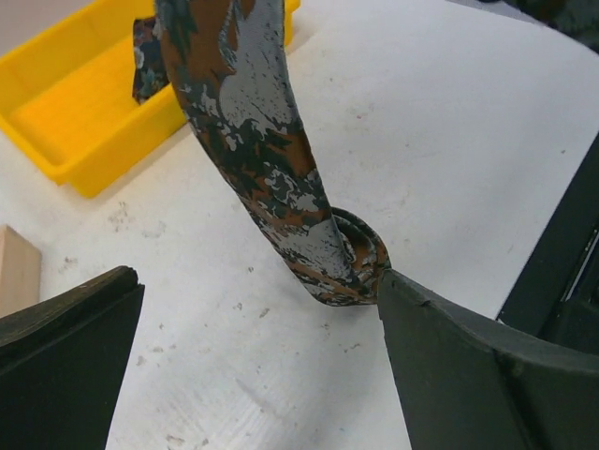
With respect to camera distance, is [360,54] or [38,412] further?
[360,54]

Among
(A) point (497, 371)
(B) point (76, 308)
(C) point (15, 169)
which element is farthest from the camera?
(C) point (15, 169)

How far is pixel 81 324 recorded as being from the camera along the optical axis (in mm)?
100

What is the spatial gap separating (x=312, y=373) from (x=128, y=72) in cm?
46.8

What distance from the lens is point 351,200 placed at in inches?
16.16

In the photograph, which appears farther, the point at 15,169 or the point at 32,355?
the point at 15,169

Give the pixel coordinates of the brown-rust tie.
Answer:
(269, 159)

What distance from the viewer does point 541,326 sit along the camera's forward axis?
33.6cm

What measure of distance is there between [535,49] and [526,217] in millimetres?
253

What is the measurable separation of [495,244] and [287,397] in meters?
0.227

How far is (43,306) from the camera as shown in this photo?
0.097 m

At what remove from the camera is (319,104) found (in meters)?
0.488

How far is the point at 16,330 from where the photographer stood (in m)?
0.081

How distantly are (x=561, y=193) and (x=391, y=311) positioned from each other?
34.9 cm

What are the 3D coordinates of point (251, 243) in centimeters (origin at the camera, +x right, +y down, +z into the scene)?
(-4.7, 1.8, 39.0)

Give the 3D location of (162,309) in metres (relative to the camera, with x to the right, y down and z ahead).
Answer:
(-0.125, 0.077, 0.358)

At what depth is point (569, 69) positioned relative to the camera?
490 millimetres

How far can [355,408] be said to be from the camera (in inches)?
12.10
